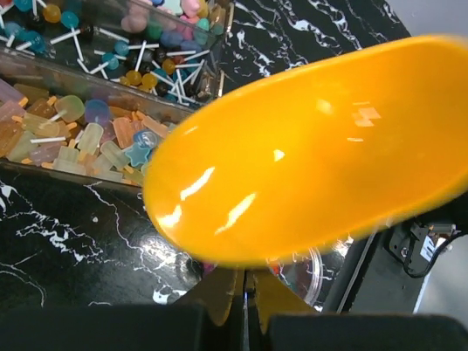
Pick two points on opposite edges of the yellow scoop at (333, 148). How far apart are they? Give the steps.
Actual span ≈ 5.7 cm
Edge pixels: (307, 65), (361, 233)
Apparent span = √((361 − 307)² + (233 − 65)²) = 176 px
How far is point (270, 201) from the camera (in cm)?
11.7
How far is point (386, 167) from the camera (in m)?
0.129
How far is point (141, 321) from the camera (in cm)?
3.3
